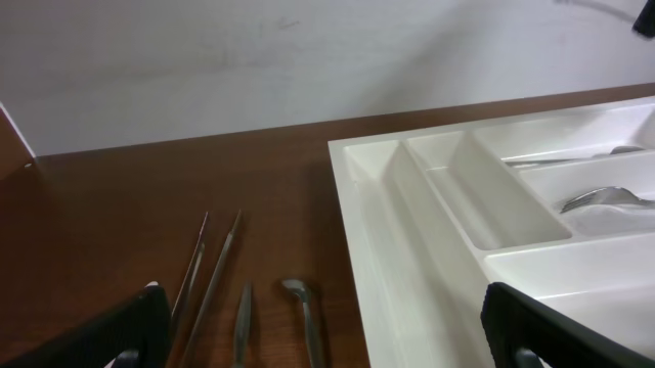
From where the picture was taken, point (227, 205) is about 42.0 cm away.
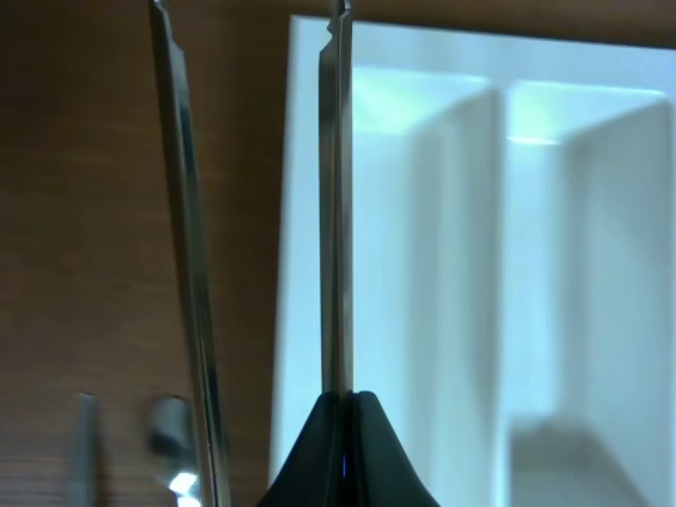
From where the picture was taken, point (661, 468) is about 19.6 cm away.
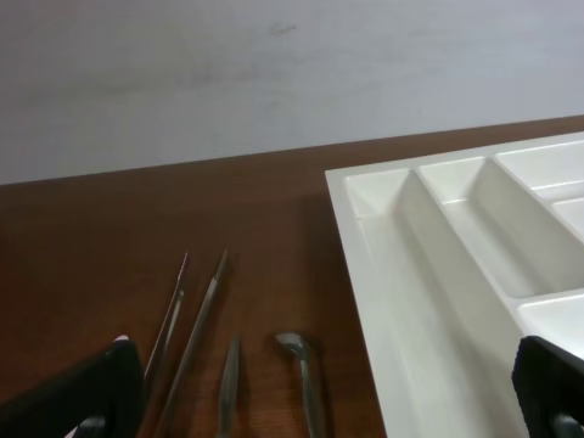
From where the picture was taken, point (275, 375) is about 28.1 cm away.
